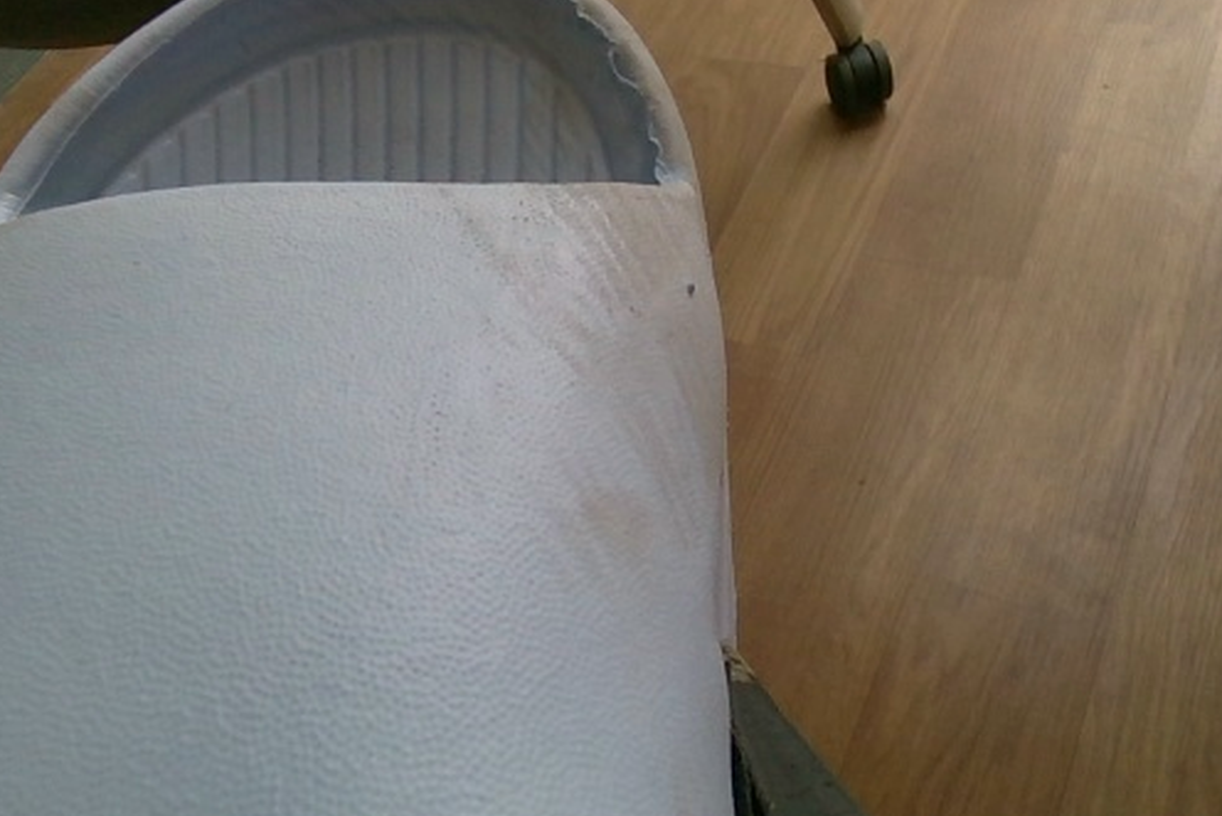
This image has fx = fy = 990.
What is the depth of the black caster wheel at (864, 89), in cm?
77.2
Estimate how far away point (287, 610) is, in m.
0.062
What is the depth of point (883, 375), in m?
0.644
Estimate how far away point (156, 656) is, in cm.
6.1
